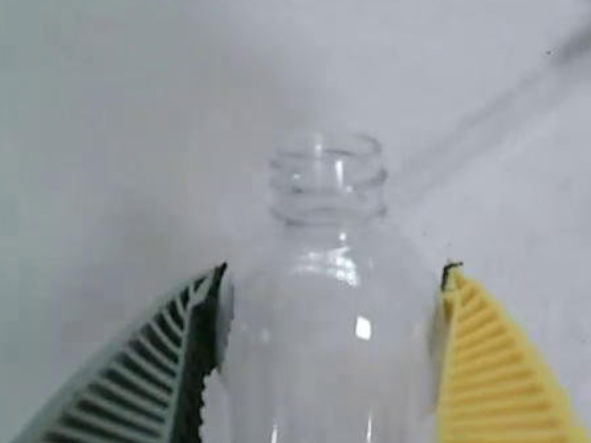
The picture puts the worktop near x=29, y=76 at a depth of 21.7cm.
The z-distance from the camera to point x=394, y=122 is 19.3cm.
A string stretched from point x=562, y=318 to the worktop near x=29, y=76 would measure 20.1cm.
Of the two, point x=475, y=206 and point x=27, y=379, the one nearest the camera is point x=475, y=206.
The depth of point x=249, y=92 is 20.2cm.
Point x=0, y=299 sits 23.0cm from the camera.
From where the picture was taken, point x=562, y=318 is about 19.0cm away.
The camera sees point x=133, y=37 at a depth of 20.8cm.
